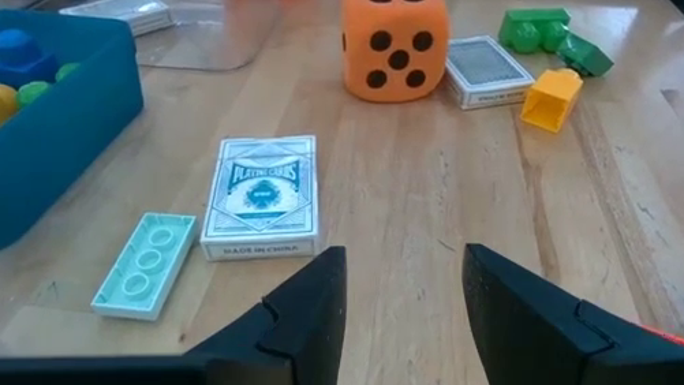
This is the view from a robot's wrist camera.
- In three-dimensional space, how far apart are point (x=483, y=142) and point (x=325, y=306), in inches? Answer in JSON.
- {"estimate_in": 11.3}
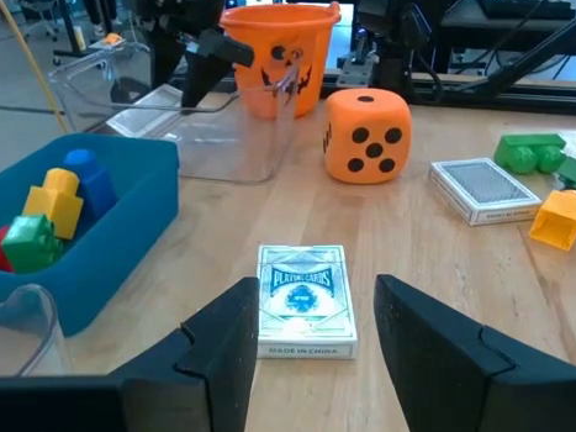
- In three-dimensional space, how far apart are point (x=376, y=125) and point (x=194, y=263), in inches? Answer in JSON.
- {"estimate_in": 8.4}
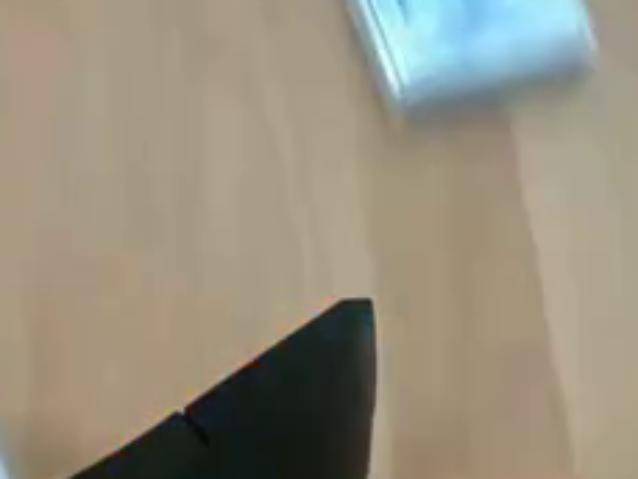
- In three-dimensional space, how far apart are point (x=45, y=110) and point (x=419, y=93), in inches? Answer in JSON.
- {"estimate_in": 4.3}
